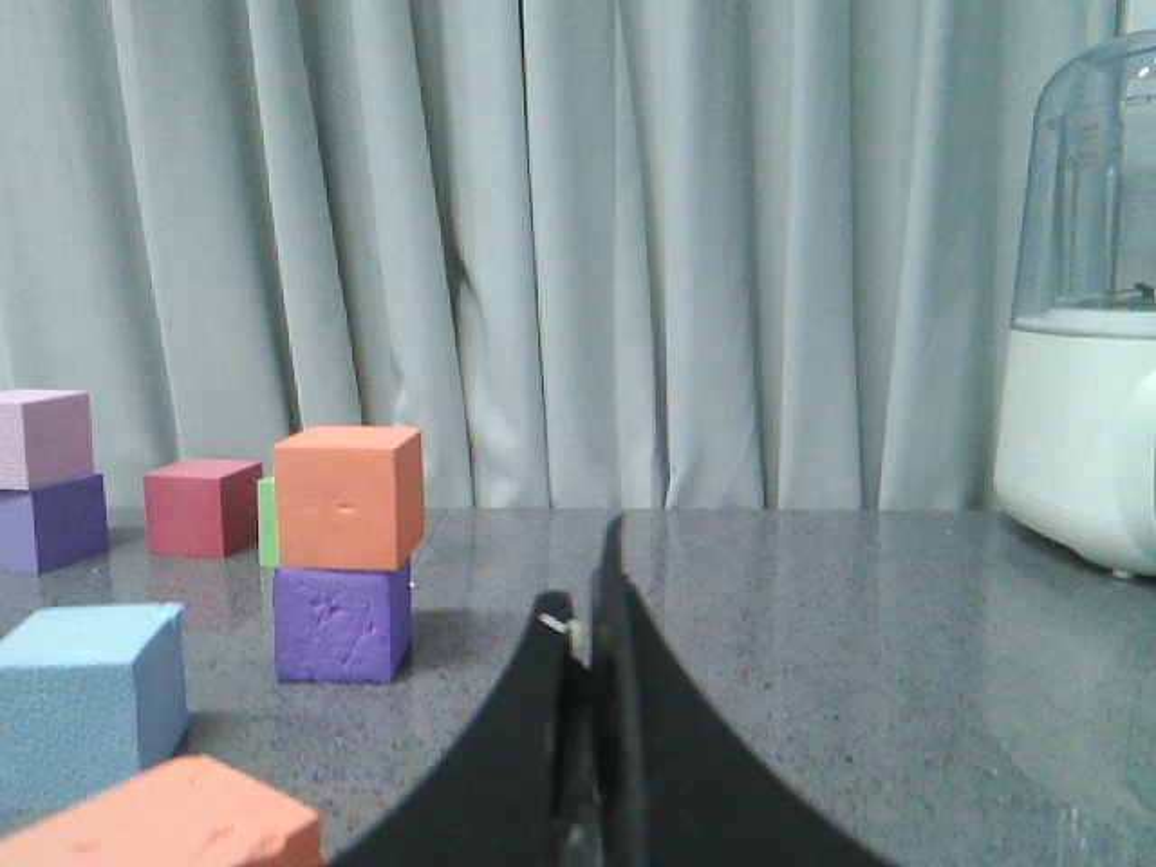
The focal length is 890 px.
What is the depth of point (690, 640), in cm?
50.8
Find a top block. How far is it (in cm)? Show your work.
Position in the image: (46, 425)
Endpoints: (46, 391), (46, 484)
Size in pixels = 484 - 391 = 93 px
Physical size ≈ 6.5 cm
Distance from the camera = focal length * physical size / size in pixels = 890 * 6.5 / 93 = 62.2 cm
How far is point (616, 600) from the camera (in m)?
0.11
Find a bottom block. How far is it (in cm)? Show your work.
Position in the image: (344, 624)
Endpoints: (276, 626), (411, 621)
Size in pixels = sqrt((411 - 276)^2 + (626 - 621)^2) = 135 px
Physical size ≈ 6.9 cm
Distance from the camera = focal length * physical size / size in pixels = 890 * 6.9 / 135 = 45.5 cm
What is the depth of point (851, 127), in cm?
75.0
